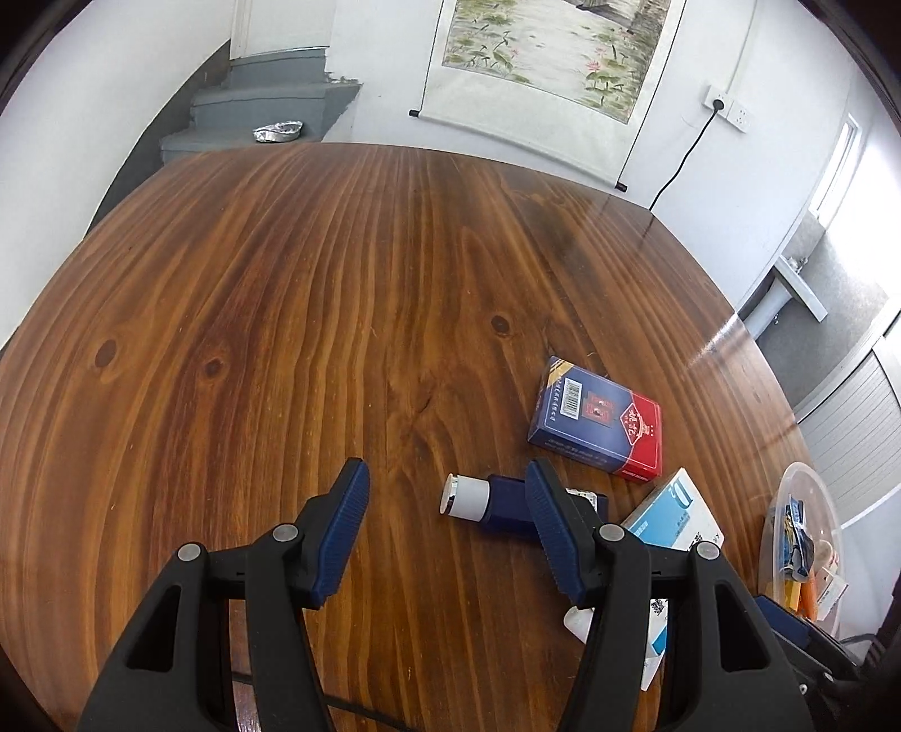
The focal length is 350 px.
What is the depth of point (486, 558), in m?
0.152
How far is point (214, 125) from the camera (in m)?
1.012
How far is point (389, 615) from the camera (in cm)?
12.7
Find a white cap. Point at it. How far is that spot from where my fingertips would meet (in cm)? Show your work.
Where the fingertips would meet: at (444, 466), depth ≈ 13.1 cm
White cap: at (464, 499), depth ≈ 15.1 cm
Forward = object depth - fingertip depth = 15.1 - 13.1 = 2.0 cm
Right of the fingertips ≈ 0.9 cm
Down from the fingertips ≈ 2.1 cm
Distance = √(forward² + right² + down²) = √(2.0² + 0.9² + 2.1²) = 3.0 cm
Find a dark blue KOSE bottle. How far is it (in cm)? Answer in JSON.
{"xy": [495, 501], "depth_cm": 15.0}
